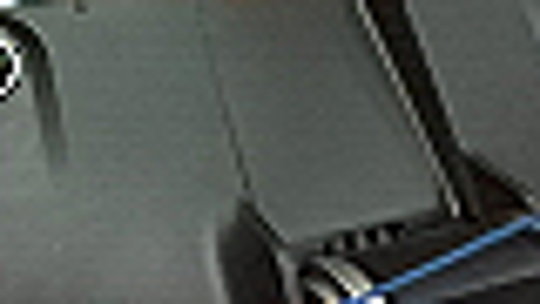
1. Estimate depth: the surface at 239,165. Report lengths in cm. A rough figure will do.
around 50 cm
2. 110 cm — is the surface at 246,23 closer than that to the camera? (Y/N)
Y
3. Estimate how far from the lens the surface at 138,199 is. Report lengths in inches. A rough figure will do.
around 17 in
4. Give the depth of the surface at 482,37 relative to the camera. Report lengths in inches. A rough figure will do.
around 23 in
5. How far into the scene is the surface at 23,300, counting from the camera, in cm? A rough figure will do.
around 39 cm
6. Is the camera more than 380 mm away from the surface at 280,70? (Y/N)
Y
